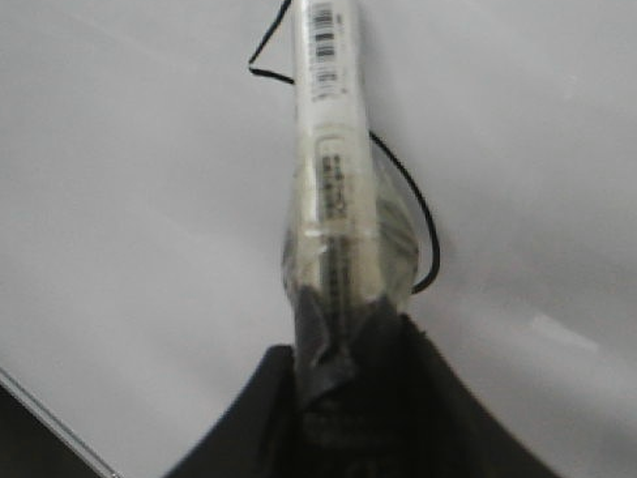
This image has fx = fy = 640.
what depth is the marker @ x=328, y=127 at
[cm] approx. 11.5 centimetres
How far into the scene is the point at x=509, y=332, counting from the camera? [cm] approx. 18.0 centimetres
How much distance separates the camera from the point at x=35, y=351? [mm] approx. 403 millimetres
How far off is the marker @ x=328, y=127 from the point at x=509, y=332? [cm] approx. 9.5 centimetres
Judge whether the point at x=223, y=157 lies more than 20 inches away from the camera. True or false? false
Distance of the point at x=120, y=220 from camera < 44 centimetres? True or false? true
